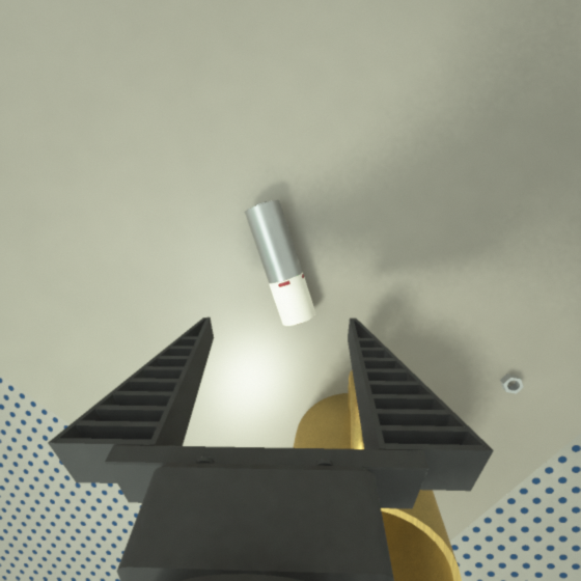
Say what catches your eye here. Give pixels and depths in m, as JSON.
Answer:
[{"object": "battery", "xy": [280, 261], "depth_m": 0.182}, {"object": "nut", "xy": [515, 386], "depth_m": 0.197}]

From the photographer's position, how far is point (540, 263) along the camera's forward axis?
0.182 metres

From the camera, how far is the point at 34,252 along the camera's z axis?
22.7 centimetres

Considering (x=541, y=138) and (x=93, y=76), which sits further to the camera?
(x=93, y=76)

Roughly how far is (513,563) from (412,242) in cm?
126.3

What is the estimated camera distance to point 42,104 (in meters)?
0.204

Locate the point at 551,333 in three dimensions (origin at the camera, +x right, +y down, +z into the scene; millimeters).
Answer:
(150, 25, 190)

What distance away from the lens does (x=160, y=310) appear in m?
0.223

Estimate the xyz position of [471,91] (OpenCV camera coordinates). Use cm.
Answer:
(9.3, -10.2, 16.9)

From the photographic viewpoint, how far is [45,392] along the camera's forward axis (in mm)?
253

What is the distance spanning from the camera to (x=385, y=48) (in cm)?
17.1

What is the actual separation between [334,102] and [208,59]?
0.247ft

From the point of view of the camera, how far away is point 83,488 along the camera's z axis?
44.73 inches

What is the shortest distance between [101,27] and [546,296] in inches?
11.66

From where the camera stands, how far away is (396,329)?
0.202m

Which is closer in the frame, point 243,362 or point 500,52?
point 500,52

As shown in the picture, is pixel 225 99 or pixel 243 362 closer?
pixel 225 99

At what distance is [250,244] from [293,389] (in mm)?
100
